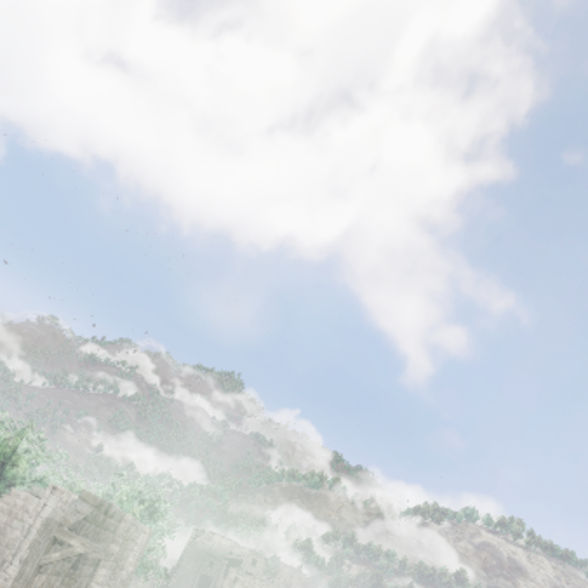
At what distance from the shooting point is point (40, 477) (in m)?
32.1

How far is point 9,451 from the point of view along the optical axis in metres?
31.5

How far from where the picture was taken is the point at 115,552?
21.3 m

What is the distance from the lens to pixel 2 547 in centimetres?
2538

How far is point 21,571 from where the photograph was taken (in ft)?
32.1

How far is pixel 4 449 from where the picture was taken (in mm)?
30592
